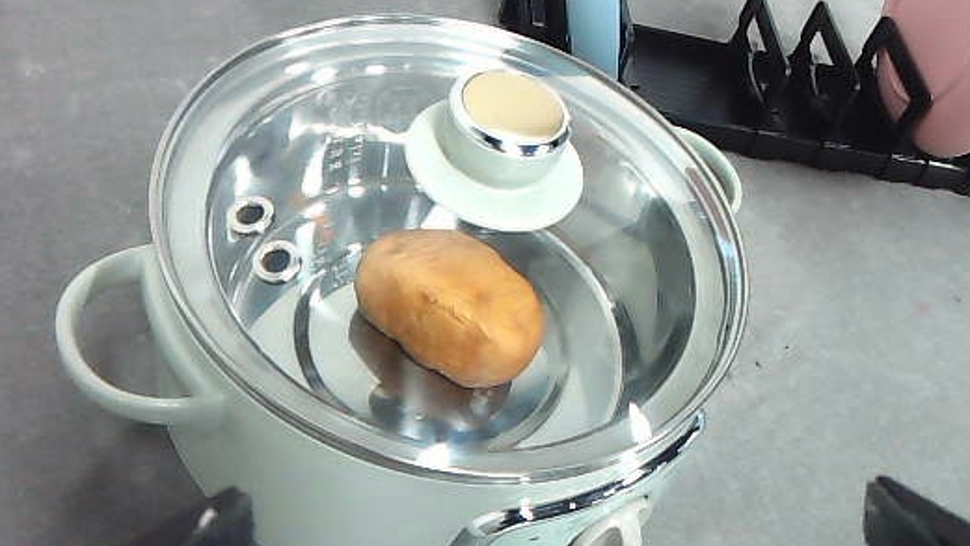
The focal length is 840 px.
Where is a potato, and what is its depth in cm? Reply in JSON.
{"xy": [438, 291], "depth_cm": 37.0}
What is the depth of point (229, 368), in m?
0.28
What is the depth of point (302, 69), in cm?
37.6
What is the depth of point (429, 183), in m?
0.31
